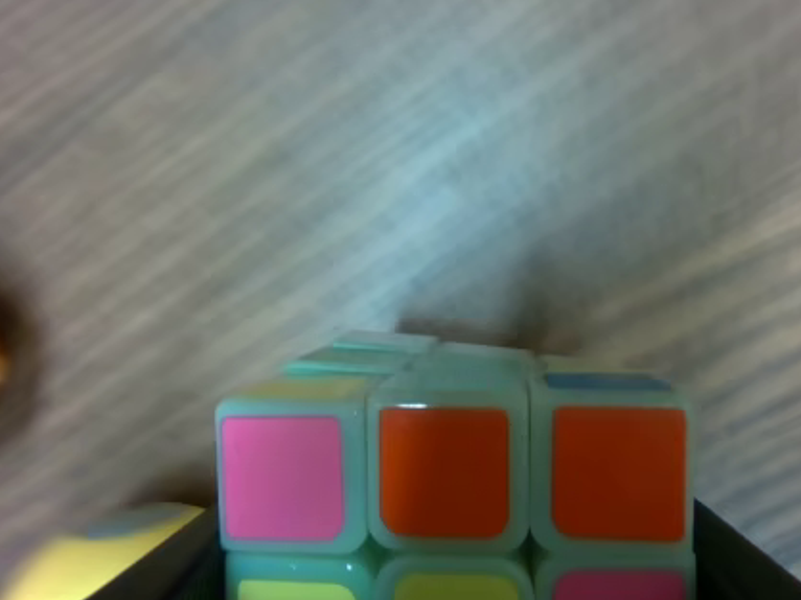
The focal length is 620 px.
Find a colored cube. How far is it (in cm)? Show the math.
Location: (292, 426)
Edges: (219, 465), (365, 465)
Size in the image = 365 − 219 = 146 px
True size ≈ 1.7 cm
Distance from the camera = focal length × true size / size in the image = 620 × 1.7 / 146 = 7.2 cm
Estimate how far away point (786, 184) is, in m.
0.148
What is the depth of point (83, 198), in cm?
16.7
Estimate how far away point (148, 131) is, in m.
0.164
